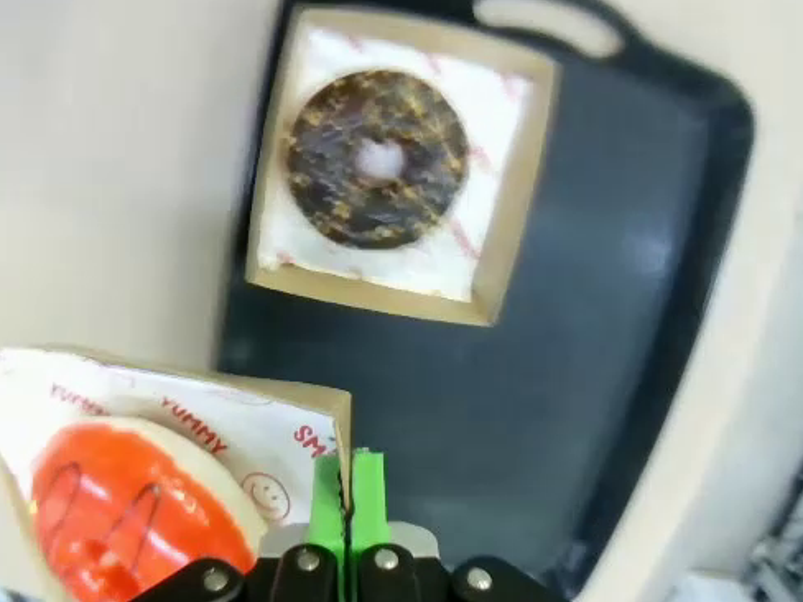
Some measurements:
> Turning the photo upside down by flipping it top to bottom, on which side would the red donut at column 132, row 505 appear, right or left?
left
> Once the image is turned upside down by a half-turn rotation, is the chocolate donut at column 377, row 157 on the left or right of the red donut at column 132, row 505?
left
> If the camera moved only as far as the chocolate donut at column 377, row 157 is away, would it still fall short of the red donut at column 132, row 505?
no
